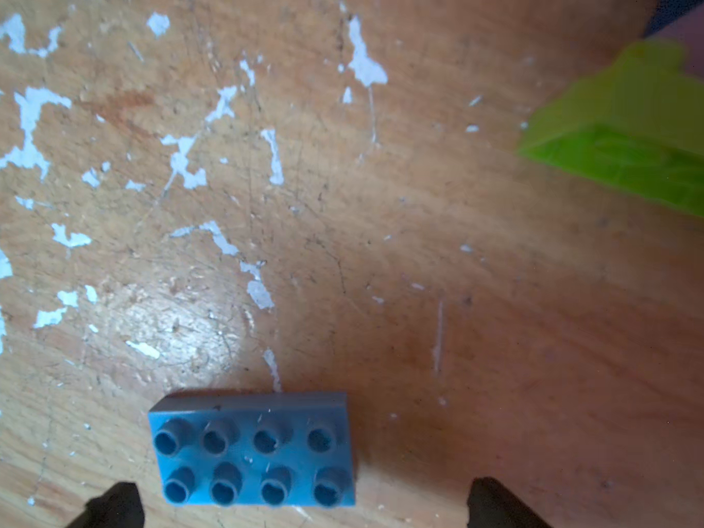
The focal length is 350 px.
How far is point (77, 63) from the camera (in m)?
0.103
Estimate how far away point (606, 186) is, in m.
0.087
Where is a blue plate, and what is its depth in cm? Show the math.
Pixel: (253, 455)
Edges: (155, 450), (352, 450)
Size in pixels = 352 - 155 = 197 px
Physical size ≈ 6.2 cm
Distance from the camera = focal length · physical size / size in pixels = 350 · 6.2 / 197 = 11.0 cm
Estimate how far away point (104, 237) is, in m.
0.113
